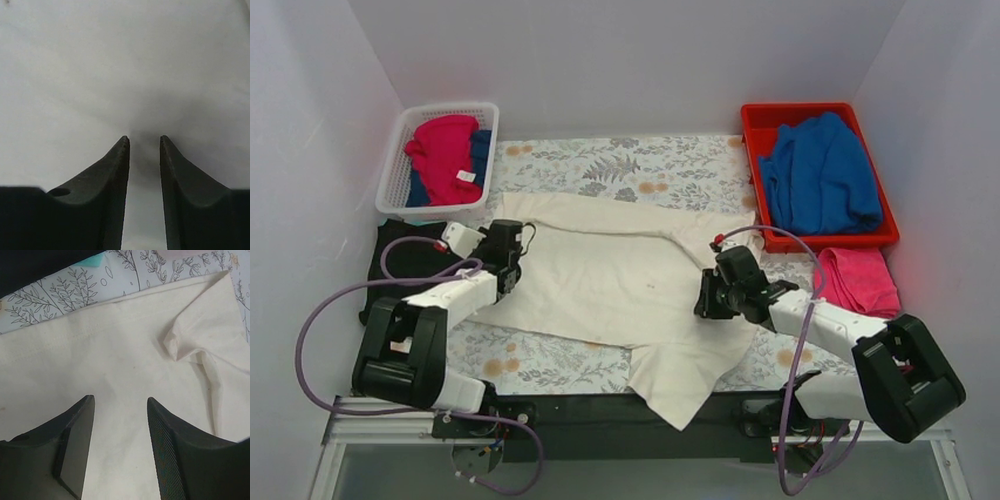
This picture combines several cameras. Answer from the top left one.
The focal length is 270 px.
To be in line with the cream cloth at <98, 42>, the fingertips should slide 2.5 centimetres left.
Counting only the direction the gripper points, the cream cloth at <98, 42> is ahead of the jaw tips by 3.9 centimetres.
